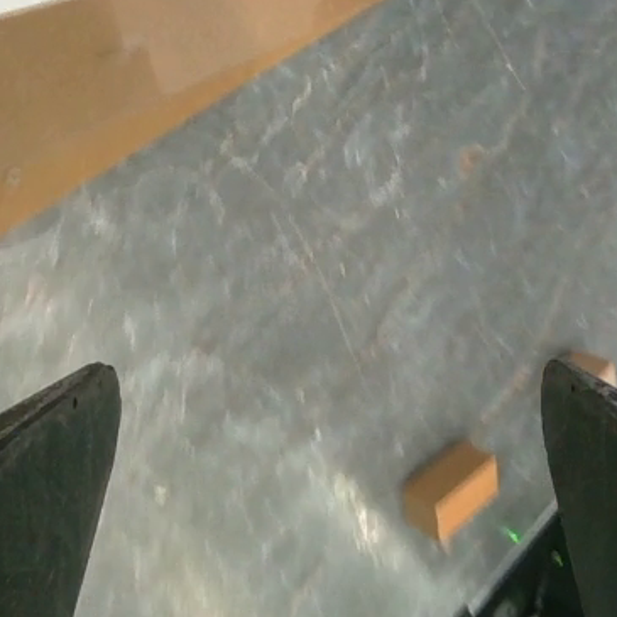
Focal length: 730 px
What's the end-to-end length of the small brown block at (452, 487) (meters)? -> 0.055 m
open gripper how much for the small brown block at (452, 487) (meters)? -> 0.036 m
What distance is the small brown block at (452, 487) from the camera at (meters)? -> 0.377 m
